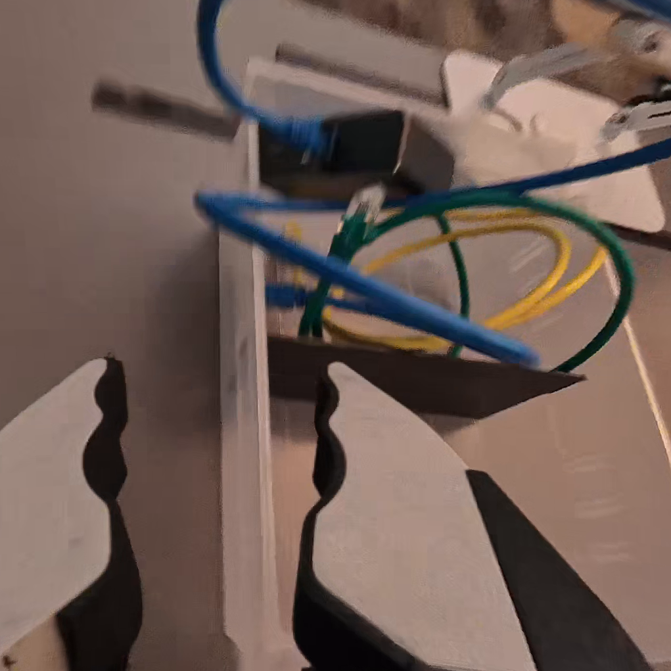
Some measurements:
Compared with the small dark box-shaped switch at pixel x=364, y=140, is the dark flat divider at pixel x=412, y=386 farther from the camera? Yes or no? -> Yes
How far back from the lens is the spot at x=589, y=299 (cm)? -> 34.2 cm
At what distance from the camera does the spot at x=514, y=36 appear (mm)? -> 2273 mm
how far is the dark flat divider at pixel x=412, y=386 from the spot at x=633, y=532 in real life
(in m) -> 0.128 m
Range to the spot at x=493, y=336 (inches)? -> 8.0 in
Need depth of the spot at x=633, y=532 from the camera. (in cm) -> 29.1 cm
